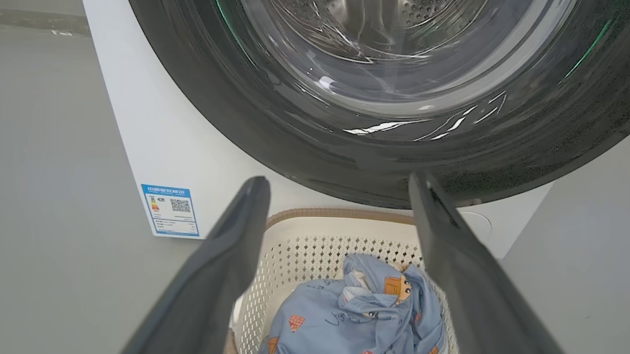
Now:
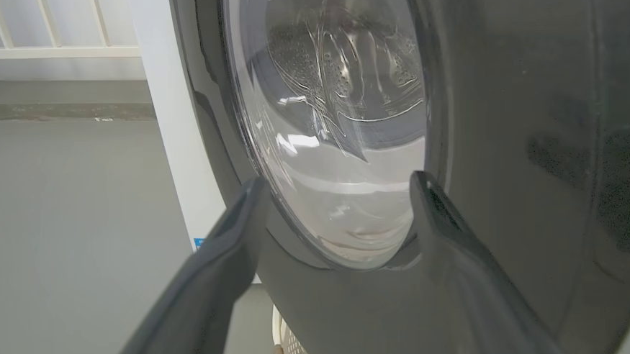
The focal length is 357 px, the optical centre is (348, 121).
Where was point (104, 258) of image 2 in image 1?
[43, 193]
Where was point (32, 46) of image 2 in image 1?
out of view
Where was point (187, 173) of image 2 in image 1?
[133, 108]
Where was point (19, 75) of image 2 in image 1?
out of view
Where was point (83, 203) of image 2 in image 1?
[27, 126]
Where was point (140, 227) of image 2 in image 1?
[89, 161]
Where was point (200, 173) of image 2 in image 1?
[149, 109]
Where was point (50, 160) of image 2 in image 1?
out of view
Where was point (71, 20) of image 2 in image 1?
out of view
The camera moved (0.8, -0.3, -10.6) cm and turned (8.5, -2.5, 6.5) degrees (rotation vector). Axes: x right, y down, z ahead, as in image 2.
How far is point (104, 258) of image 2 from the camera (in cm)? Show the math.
In image 1: (43, 193)
Lens distortion: too large to triangulate
Depth ≈ 69.6 cm
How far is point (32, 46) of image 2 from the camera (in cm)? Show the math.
In image 1: out of view, so can't triangulate
Depth ≈ 124.7 cm
